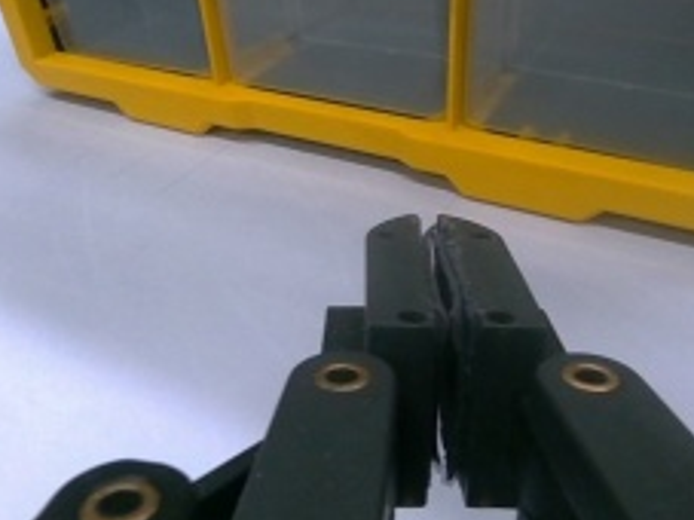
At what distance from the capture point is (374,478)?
2.28 inches

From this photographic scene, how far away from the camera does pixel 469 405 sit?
0.267 feet

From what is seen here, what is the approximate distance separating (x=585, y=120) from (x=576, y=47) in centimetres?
2.8

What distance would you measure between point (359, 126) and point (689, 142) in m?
0.13

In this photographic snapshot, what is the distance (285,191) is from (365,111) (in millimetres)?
49

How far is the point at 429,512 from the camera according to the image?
0.17 meters

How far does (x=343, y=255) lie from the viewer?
25.4 cm

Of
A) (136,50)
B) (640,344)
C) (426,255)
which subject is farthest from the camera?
(136,50)

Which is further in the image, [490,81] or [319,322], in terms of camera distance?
[490,81]

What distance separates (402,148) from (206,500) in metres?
0.23

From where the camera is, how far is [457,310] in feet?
0.28

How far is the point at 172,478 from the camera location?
0.202 feet

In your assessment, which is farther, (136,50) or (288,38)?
(136,50)

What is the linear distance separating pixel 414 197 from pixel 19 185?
7.13 inches

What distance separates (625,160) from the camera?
24.3 cm

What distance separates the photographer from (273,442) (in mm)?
63

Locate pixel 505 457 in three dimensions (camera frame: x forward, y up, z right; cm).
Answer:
(8.3, -2.5, 2.0)

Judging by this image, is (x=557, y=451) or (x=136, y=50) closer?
(x=557, y=451)

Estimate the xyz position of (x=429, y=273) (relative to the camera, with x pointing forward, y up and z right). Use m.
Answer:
(0.095, -0.002, 0.012)

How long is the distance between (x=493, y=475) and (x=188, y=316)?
0.548ft

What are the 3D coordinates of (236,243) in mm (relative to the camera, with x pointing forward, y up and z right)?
(265, 7, -43)

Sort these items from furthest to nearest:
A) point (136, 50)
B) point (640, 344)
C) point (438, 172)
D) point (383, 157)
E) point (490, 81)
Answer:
point (136, 50), point (383, 157), point (438, 172), point (490, 81), point (640, 344)

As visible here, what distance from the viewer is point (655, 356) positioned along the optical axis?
20.2 cm
